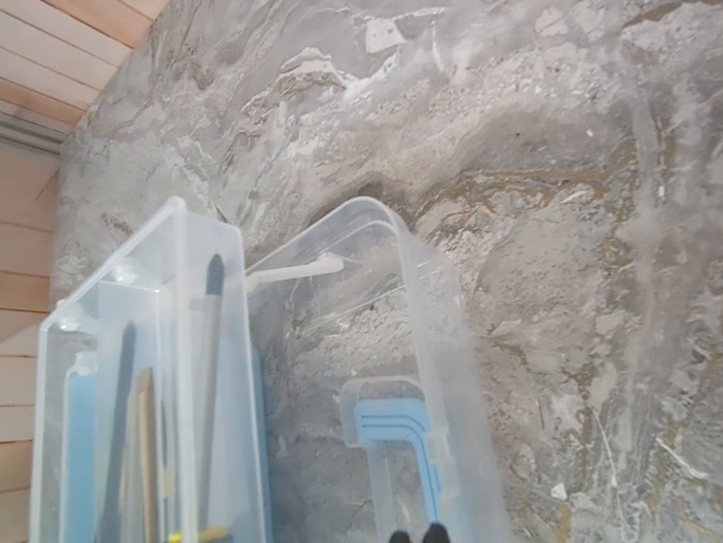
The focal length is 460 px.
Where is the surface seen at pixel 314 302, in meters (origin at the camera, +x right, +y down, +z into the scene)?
(-0.028, 0.019, 0.287)

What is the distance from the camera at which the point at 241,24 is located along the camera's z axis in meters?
0.407

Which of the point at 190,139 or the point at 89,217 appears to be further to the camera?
the point at 89,217

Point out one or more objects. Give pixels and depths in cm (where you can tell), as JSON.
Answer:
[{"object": "clear lid", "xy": [451, 389]}, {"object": "blue handle", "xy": [393, 433], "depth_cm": 22.4}]

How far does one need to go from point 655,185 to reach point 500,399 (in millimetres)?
100

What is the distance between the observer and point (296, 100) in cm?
33.3

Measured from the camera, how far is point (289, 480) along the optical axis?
27.7 centimetres

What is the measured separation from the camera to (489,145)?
0.212 metres

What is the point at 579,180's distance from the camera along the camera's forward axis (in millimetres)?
178

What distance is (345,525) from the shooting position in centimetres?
24.0

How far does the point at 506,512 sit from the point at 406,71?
0.216m

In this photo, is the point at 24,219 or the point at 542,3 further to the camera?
the point at 24,219

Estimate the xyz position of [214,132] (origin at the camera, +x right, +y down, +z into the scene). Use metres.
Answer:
(-0.125, -0.112, 0.416)

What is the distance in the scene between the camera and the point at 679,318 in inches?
5.72

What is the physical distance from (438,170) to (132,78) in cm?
50.5

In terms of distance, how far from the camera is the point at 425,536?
3.33 inches

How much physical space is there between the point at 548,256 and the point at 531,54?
0.088 m

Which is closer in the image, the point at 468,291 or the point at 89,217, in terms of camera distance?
the point at 468,291
